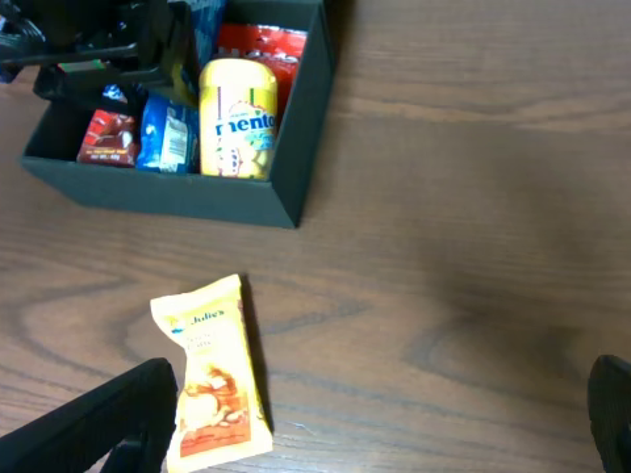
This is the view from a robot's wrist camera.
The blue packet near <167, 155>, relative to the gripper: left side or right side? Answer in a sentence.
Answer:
The blue packet near <167, 155> lies to the gripper's left.
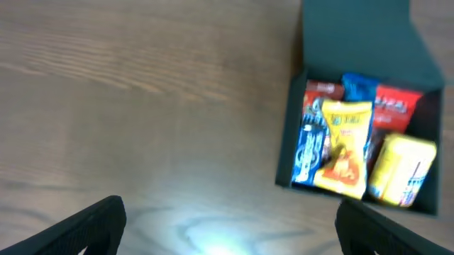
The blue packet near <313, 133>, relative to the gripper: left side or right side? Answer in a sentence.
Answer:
The blue packet near <313, 133> lies to the gripper's right.
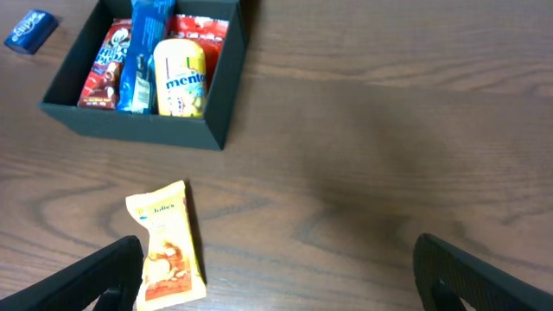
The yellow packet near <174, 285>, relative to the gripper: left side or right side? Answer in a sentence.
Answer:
The yellow packet near <174, 285> lies to the gripper's left.
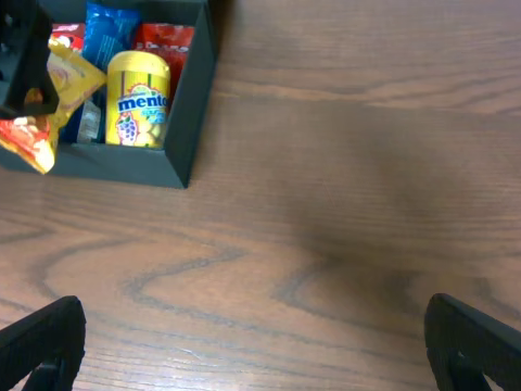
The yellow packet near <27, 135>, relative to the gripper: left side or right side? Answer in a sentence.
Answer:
The yellow packet near <27, 135> lies to the gripper's left.
